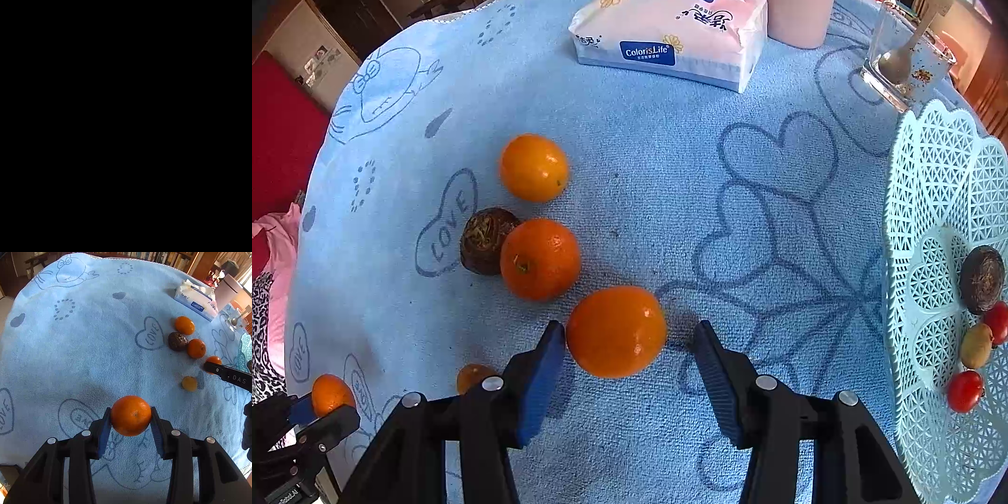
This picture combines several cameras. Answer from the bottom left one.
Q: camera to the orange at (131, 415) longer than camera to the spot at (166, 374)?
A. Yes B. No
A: B. No
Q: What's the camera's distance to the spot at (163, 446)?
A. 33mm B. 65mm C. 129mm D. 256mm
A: B. 65mm
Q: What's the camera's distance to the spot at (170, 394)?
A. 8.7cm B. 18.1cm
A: B. 18.1cm
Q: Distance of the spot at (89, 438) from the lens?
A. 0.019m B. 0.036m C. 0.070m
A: C. 0.070m
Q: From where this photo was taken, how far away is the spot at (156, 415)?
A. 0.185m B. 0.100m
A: B. 0.100m
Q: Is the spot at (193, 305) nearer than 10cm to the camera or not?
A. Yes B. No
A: B. No
